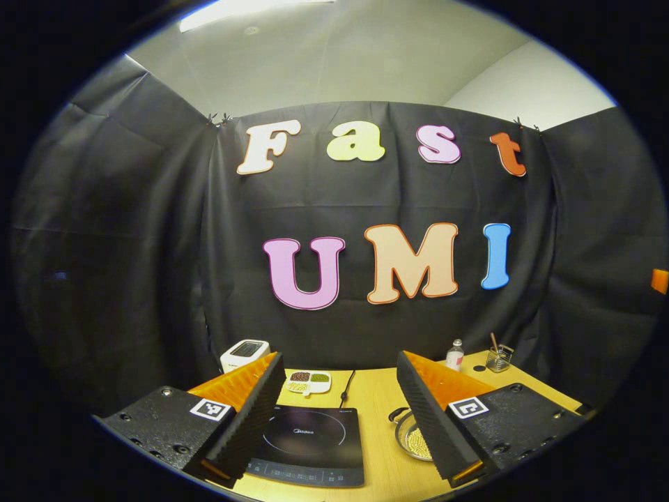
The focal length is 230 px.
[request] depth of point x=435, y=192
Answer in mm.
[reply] 777 mm.
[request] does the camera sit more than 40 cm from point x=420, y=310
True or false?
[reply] True.
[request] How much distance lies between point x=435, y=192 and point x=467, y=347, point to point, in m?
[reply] 0.764 m.
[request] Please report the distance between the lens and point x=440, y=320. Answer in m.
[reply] 0.770 m.
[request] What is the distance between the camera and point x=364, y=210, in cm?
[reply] 79.4 cm.
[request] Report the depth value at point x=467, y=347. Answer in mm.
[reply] 763 mm.
